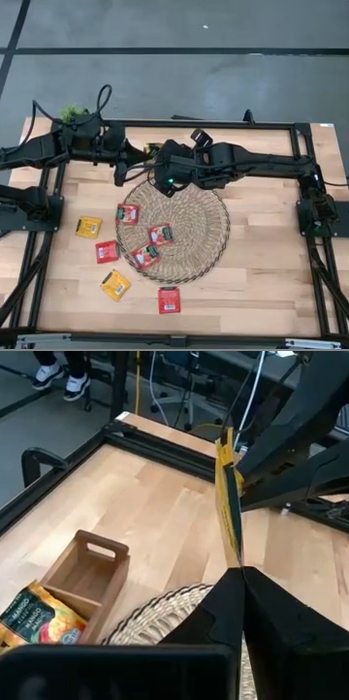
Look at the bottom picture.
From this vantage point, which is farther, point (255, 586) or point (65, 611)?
point (65, 611)

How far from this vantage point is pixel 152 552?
496 millimetres

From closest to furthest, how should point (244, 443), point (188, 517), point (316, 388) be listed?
point (316, 388) → point (188, 517) → point (244, 443)

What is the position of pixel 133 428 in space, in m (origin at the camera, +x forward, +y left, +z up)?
(0.725, 0.090, 0.220)

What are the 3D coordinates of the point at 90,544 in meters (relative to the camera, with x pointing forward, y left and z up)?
(0.425, 0.108, -0.025)

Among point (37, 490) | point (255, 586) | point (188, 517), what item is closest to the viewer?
point (255, 586)

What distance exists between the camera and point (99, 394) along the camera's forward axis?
8.557 ft

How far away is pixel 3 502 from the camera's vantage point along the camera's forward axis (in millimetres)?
1586

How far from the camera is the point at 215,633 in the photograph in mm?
61

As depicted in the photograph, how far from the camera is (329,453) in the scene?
0.143 meters

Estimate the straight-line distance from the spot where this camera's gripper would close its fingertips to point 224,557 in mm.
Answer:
417

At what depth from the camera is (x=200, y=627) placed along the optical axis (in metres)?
0.064

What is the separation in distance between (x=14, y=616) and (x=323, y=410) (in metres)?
0.322

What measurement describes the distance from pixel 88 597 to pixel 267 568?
29.0 centimetres

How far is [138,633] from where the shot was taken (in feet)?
1.279

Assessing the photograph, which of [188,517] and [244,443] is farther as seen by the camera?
[244,443]

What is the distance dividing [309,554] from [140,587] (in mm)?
326

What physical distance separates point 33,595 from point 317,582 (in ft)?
1.421

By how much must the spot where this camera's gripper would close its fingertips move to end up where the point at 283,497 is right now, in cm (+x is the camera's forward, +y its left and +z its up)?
(4.7, -3.4, 3.5)

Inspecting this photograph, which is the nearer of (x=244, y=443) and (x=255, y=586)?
(x=255, y=586)

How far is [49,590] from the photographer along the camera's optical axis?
0.362 metres

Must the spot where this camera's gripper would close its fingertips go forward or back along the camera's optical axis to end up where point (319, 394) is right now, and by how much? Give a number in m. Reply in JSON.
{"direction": "forward", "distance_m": 0.035}

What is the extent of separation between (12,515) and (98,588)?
0.176 meters

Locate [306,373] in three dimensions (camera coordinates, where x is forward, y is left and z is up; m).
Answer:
(0.149, -0.066, 0.075)

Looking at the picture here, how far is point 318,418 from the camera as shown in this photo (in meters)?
0.148

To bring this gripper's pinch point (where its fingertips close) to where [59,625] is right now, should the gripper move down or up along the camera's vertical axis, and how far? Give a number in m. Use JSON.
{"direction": "down", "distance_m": 0.086}

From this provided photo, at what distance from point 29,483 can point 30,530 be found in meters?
0.144
